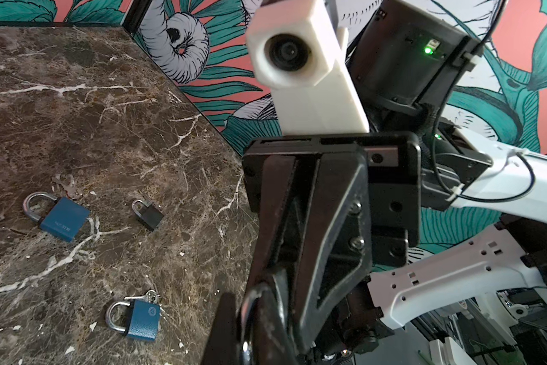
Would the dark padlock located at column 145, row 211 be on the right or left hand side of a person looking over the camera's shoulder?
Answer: left
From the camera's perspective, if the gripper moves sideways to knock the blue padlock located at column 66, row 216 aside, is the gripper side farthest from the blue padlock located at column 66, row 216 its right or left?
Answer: right
